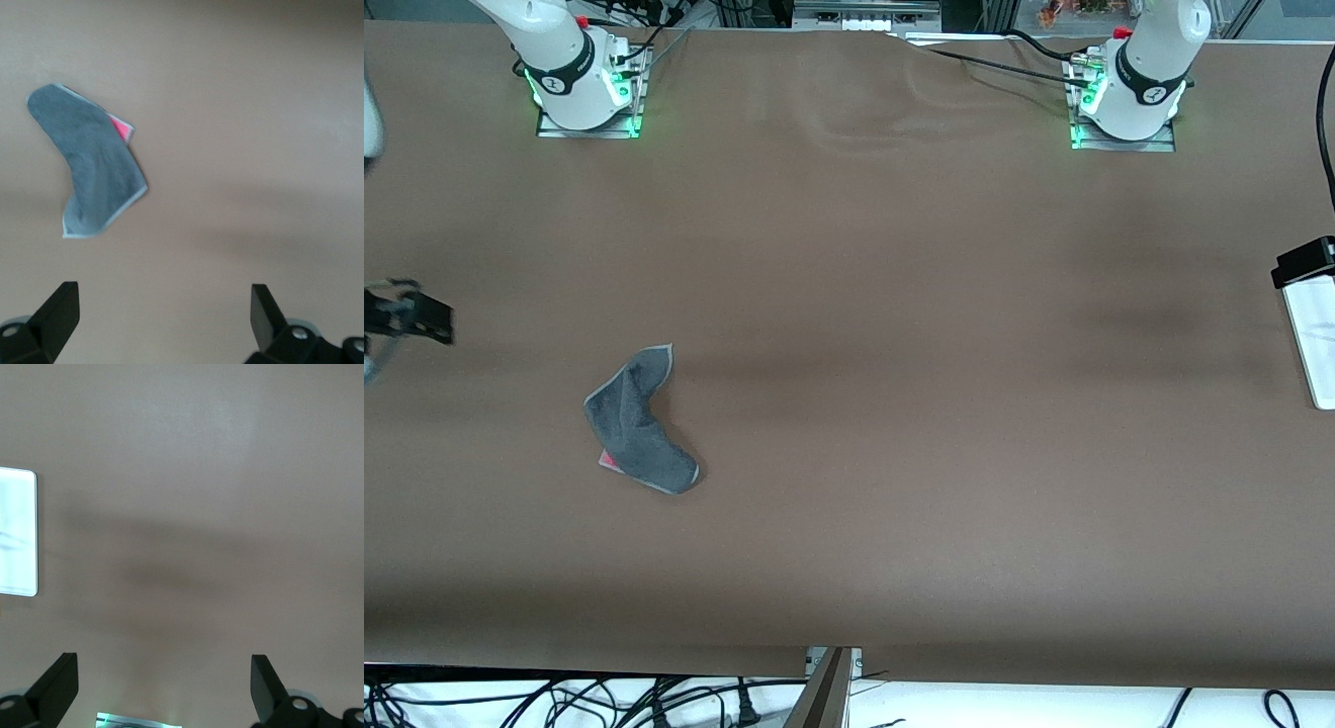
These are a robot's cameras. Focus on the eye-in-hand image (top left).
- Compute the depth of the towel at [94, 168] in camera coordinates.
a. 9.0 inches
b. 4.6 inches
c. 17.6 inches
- c.
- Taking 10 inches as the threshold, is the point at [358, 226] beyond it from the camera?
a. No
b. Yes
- b.
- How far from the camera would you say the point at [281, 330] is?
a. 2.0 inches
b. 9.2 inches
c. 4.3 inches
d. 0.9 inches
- c.
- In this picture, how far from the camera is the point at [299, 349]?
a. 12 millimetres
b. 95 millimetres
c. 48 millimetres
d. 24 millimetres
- b.
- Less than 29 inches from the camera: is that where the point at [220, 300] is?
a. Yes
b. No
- a.
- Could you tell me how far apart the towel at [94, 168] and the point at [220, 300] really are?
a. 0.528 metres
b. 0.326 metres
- b.
